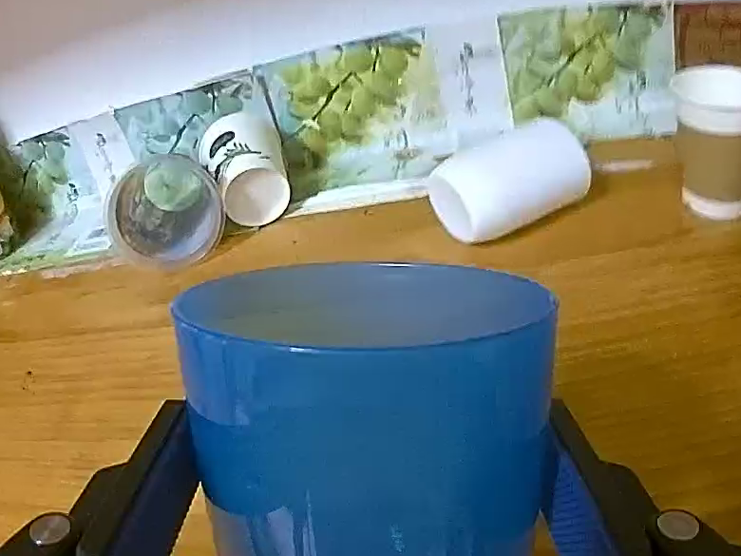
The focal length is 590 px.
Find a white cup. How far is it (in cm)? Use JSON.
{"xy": [238, 148], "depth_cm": 44.4}
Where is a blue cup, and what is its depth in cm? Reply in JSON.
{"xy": [370, 406], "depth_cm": 7.6}
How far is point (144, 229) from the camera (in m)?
0.440
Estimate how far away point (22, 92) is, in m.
0.517
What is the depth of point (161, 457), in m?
0.092
